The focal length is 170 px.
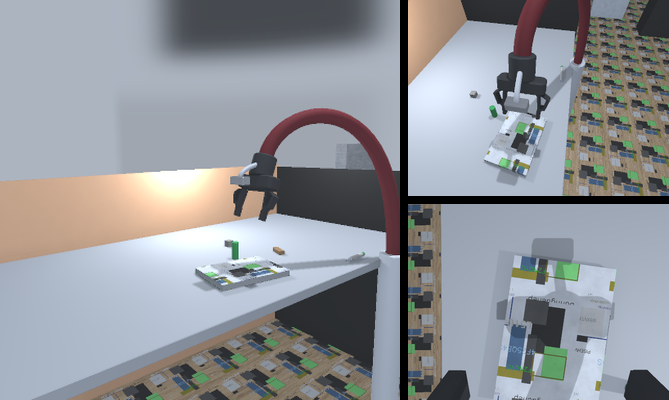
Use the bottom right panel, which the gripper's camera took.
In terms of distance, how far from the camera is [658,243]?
0.304 m

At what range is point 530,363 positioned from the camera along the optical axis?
26.5 centimetres

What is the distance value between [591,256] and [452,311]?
10.34 inches

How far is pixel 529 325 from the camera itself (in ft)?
0.881

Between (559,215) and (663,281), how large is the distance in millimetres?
213

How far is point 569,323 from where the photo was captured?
0.271m

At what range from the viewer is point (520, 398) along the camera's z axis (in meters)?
0.260

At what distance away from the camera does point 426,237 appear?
97.5 cm

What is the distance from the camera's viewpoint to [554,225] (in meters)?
0.300

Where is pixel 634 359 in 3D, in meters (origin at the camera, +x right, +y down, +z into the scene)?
(0.164, 0.099, 0.289)

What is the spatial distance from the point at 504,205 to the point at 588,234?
15.6cm

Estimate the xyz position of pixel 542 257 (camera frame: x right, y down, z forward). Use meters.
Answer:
(0.006, -0.078, 0.296)

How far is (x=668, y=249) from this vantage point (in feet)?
0.995

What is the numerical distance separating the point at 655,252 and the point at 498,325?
0.301 meters

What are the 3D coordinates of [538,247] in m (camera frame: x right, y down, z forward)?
(-0.002, -0.096, 0.297)

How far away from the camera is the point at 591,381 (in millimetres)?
266
